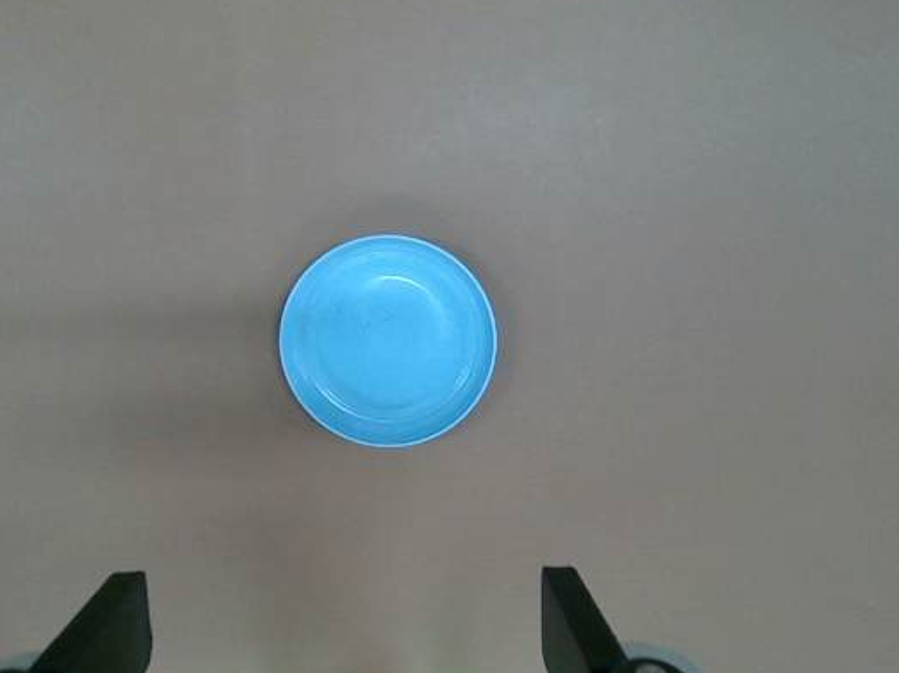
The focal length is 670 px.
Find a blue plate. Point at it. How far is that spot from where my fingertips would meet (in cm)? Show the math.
Where the fingertips would meet: pixel (344, 580), depth ~ 16.4 cm
Blue plate: pixel (387, 339), depth ~ 62.7 cm
Forward = object depth - fingertip depth = 62.7 - 16.4 = 46.3 cm
Right of the fingertips ~ 1.0 cm
Down from the fingertips ~ -5.8 cm
Total distance = sqrt(forward**2 + right**2 + down**2) = sqrt(46.3**2 + 1.0**2 + (-5.8)**2) = 46.7 cm
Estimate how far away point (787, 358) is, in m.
0.622
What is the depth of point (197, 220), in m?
0.614
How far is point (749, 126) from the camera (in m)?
0.582
